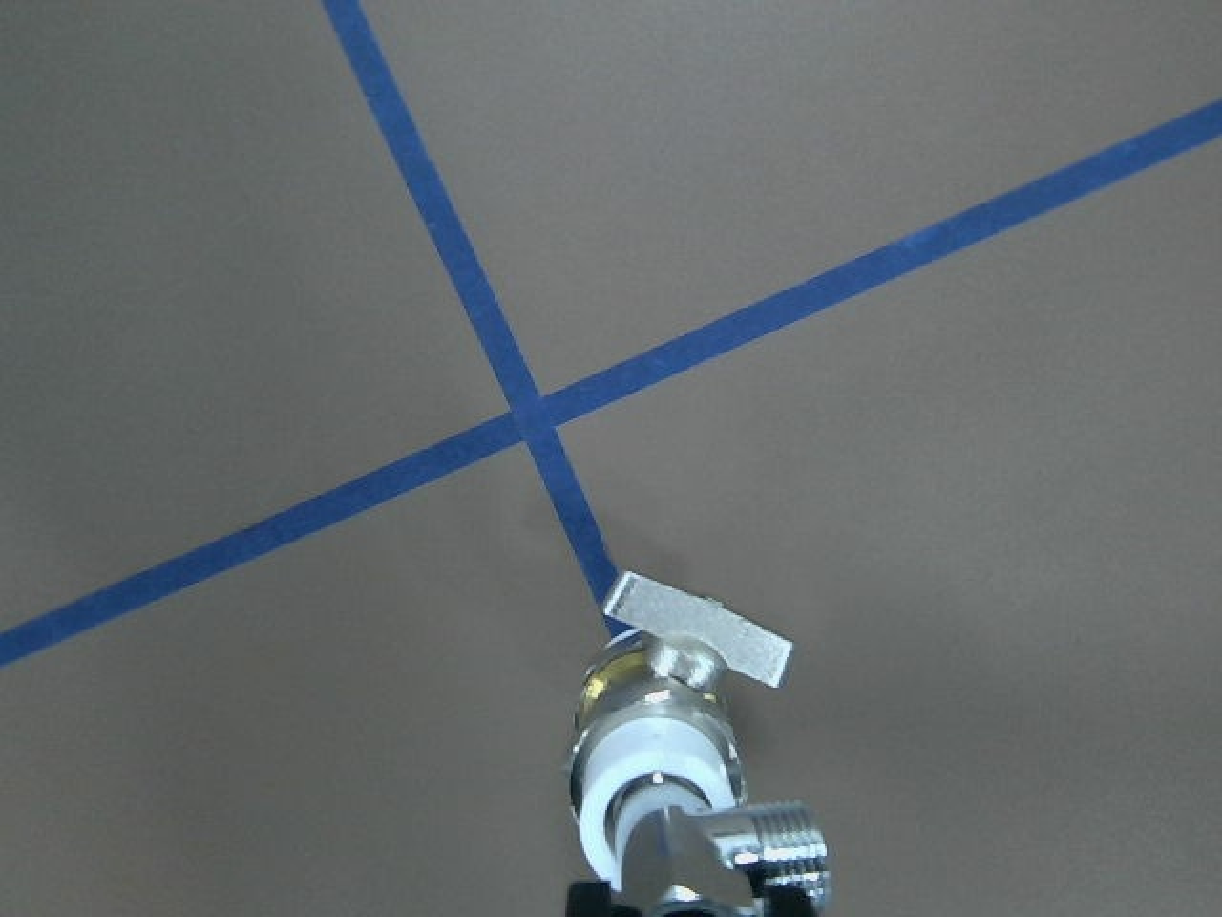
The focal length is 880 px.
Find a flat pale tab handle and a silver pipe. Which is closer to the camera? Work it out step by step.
Flat pale tab handle: pixel (697, 635), depth ≈ 21.8 cm
Silver pipe: pixel (737, 854), depth ≈ 15.3 cm
Depths: 15.3 < 21.8
Answer: silver pipe
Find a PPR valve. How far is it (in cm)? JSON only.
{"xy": [661, 734], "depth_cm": 19.4}
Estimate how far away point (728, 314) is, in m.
0.26
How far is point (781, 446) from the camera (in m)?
0.27
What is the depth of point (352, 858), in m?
0.28
